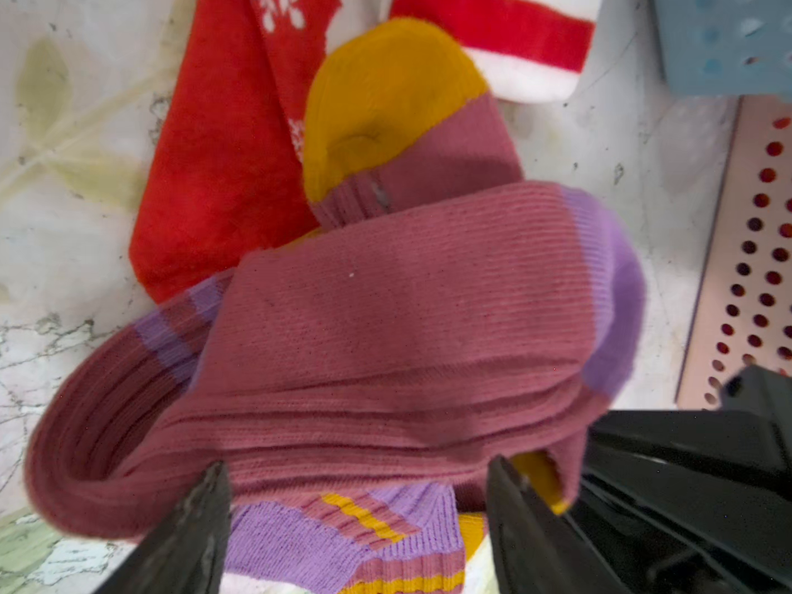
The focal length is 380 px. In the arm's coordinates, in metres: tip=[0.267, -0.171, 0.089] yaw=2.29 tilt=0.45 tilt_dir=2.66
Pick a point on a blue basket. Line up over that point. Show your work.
Blue basket: pixel (776, 18)
Going straight down, the gripper lands at: (359, 480)
Gap right in the image ≈ 0.188 m
Gap up in the image ≈ 0.119 m
Image right, in the arm's axes = (cos(yaw), sin(yaw)) = (cos(2.29), sin(2.29)) = (-0.659, 0.752)
Image up, in the arm's axes = (-sin(yaw), cos(yaw)) = (-0.752, -0.659)
Move = gap right * image right + gap up * image up = 0.188 * (-0.659, 0.752) + 0.119 * (-0.752, -0.659) = (-0.213, 0.063) m
New position = tip + move = (0.267, -0.171) + (-0.213, 0.063) = (0.054, -0.108) m
Distance to move = sqrt((-0.213)^2 + 0.063^2) = 0.222 m
Lined up before the move (within 0.02 m)? 0.222 >= 0.02, so no
